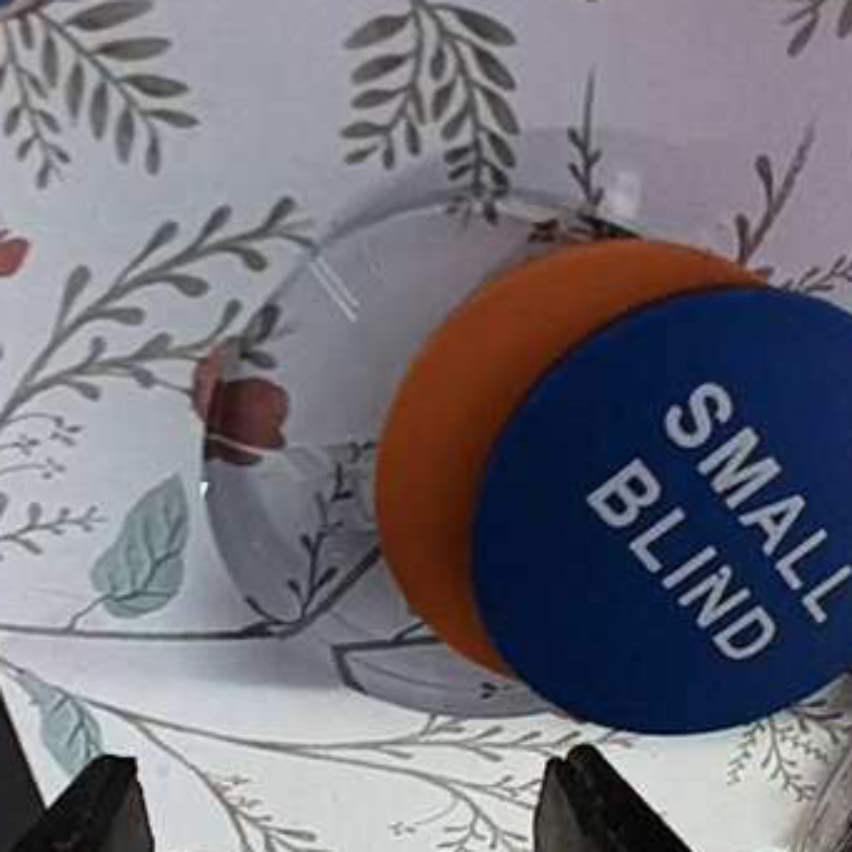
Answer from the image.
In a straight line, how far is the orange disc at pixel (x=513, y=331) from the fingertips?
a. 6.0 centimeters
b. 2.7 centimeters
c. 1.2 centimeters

a. 6.0 centimeters

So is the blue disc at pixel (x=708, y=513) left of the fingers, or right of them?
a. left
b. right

b. right

